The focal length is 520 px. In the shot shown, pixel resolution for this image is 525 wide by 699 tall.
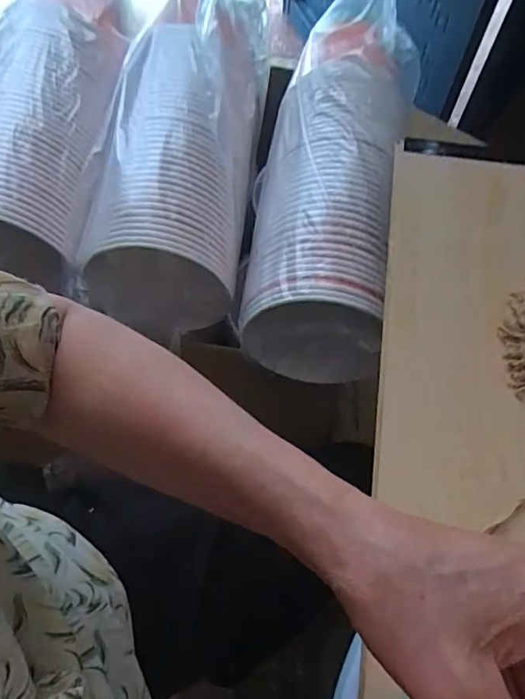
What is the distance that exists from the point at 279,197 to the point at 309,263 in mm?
129

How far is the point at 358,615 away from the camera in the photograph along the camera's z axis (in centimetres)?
18.1

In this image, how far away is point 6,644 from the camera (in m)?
0.247

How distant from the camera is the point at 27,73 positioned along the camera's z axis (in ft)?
2.195

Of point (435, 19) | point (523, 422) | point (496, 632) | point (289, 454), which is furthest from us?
point (435, 19)

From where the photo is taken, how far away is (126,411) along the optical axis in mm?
266

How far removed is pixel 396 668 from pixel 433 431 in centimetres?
28.0

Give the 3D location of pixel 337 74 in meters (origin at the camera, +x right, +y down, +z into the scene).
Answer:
(0.089, -0.317, 0.686)

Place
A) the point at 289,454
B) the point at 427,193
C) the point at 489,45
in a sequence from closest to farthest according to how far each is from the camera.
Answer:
1. the point at 289,454
2. the point at 427,193
3. the point at 489,45

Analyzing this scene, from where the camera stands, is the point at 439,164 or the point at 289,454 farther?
the point at 439,164

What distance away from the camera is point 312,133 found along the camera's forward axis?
64.3 cm

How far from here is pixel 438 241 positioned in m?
0.489

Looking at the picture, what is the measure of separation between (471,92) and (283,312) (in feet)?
3.178

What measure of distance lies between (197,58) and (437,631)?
68.2 centimetres

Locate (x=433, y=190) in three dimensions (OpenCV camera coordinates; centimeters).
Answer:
(15.7, -14.1, 51.5)

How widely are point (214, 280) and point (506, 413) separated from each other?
31.9 cm

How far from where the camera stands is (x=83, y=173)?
0.629 metres

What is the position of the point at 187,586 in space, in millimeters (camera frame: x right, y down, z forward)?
(-73, 230, 474)

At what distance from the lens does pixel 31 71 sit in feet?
2.179

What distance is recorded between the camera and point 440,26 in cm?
127.2

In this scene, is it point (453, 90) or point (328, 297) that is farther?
point (453, 90)

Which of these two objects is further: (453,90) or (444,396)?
(453,90)

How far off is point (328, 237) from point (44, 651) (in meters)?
0.441
